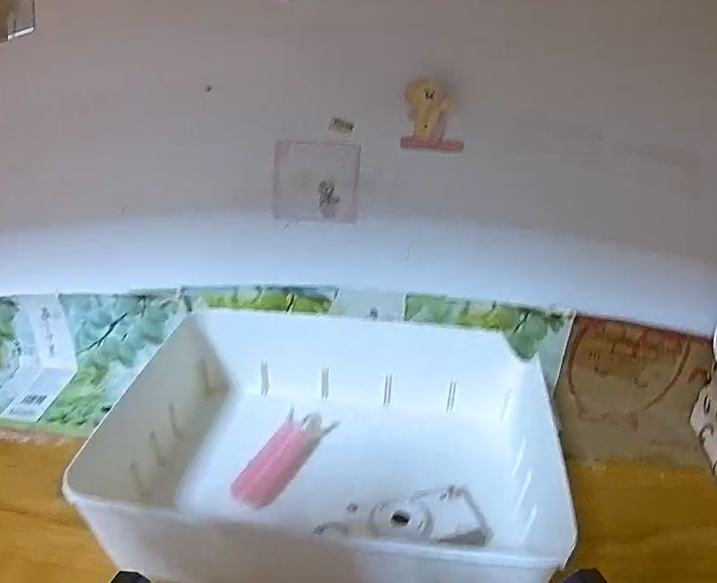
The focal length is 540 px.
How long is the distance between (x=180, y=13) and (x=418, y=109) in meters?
0.215

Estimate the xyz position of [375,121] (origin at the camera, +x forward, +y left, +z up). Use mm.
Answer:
(425, -13, 140)

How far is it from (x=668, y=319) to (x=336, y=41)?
0.384 meters

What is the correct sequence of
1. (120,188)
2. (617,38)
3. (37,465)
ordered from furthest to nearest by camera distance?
(120,188) > (37,465) > (617,38)

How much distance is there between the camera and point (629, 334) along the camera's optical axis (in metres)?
0.468

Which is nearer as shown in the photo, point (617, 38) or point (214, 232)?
point (617, 38)

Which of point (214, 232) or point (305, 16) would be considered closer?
point (305, 16)

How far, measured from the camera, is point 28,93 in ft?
1.407

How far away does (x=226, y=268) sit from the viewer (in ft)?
1.603

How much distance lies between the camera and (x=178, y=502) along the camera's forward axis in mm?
373

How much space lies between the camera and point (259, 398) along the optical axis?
49.7cm

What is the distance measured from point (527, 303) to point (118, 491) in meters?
0.373

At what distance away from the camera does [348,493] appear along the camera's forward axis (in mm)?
390

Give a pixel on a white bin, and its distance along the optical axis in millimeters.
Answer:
(316, 561), 263 millimeters

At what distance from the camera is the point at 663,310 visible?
45.4 centimetres

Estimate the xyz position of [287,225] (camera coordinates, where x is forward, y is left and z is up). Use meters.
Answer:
(0.468, 0.061, 0.059)

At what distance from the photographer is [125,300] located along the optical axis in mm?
507

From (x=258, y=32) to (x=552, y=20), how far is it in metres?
0.229
